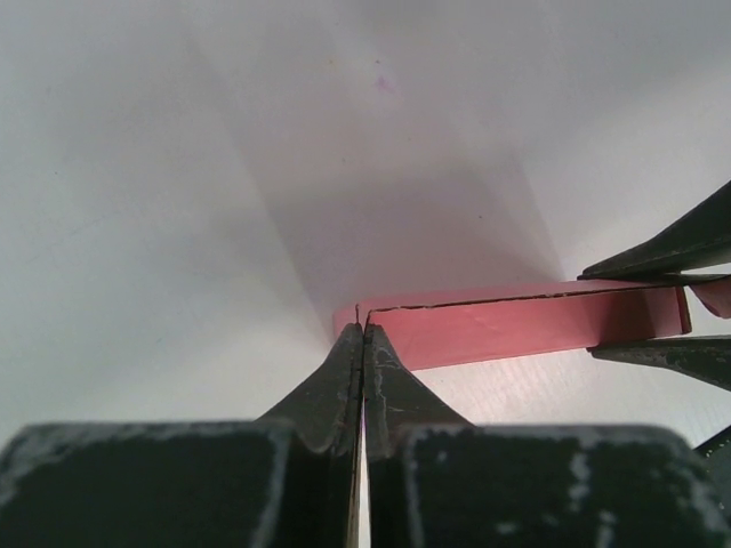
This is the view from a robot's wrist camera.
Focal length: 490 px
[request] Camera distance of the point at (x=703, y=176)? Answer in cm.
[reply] 28.2 cm
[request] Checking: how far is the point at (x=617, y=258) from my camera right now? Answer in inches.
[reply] 6.9 in
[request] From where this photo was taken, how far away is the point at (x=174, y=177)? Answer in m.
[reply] 0.232 m
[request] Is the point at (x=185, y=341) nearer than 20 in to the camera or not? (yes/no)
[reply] yes
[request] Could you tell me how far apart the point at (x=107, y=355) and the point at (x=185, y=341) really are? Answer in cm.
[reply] 3.5 cm
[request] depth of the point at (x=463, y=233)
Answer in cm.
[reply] 25.6 cm
